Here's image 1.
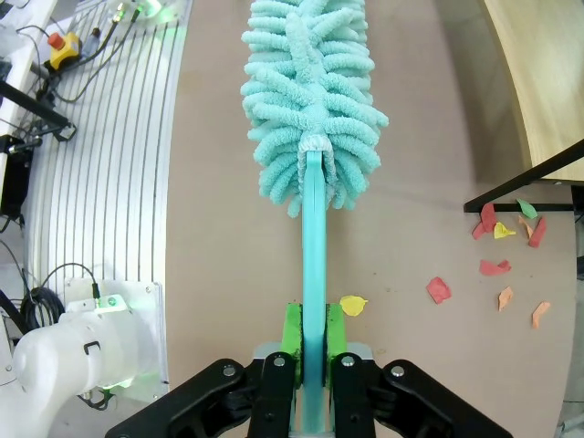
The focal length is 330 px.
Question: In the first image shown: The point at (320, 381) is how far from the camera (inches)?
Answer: 4.8 inches

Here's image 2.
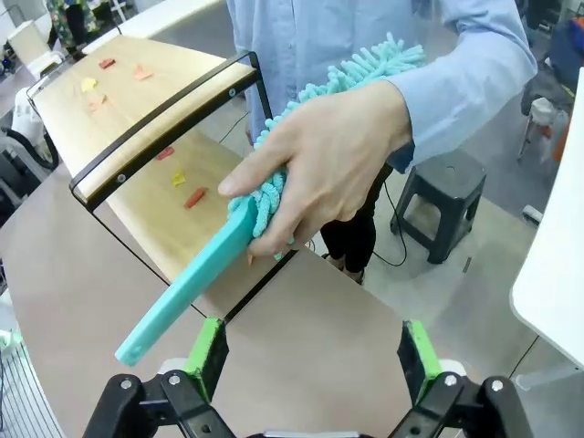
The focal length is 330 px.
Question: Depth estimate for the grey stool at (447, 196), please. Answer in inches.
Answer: 45.2 inches

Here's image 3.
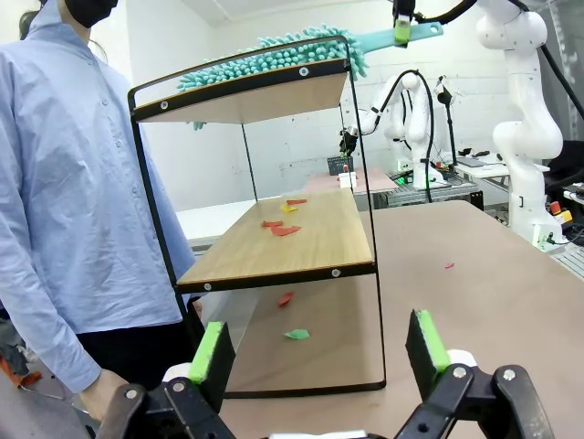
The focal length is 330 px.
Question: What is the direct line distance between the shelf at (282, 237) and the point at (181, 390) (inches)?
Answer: 12.5 inches

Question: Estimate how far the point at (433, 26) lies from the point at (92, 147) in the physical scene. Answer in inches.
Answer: 21.4 inches

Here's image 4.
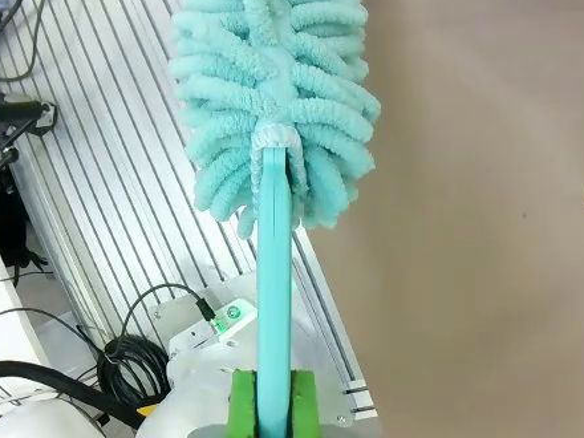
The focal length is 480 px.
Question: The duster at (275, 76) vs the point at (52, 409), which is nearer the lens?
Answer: the duster at (275, 76)

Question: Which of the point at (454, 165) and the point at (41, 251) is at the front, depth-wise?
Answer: the point at (454, 165)

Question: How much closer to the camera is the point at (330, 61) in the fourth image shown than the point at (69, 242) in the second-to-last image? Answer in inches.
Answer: 10.2 inches

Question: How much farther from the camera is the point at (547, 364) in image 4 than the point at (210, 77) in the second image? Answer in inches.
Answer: 3.8 inches

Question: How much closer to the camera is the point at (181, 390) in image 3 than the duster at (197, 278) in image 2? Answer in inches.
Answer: 4.9 inches

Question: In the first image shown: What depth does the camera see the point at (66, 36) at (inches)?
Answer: 24.3 inches

